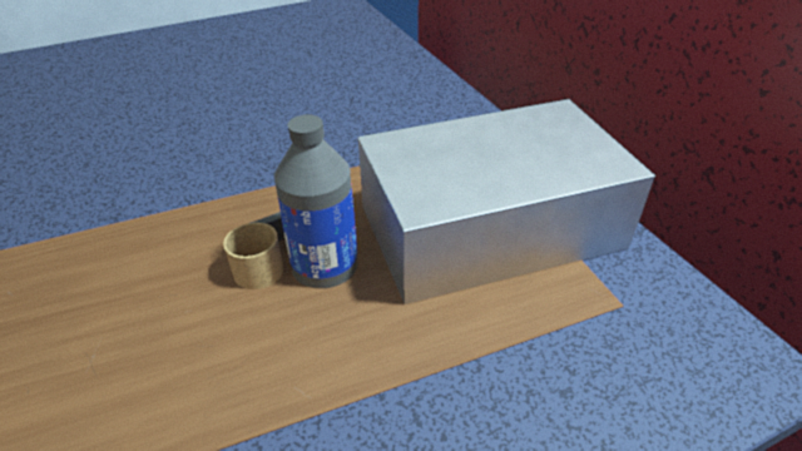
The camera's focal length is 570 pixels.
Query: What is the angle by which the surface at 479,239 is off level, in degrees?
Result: 90 degrees
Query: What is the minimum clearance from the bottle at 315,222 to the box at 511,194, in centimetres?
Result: 2.8 centimeters
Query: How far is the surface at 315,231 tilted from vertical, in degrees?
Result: 0 degrees
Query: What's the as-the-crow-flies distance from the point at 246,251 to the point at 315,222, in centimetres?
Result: 12.4 centimeters
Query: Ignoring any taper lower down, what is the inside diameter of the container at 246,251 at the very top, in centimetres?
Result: 4.8 centimeters
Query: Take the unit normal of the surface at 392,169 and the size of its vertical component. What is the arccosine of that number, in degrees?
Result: 0 degrees
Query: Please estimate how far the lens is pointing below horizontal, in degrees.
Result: 41 degrees
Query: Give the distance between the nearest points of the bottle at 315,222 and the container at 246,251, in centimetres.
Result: 0.8 centimeters
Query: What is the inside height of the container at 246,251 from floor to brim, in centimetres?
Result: 4.2 centimeters
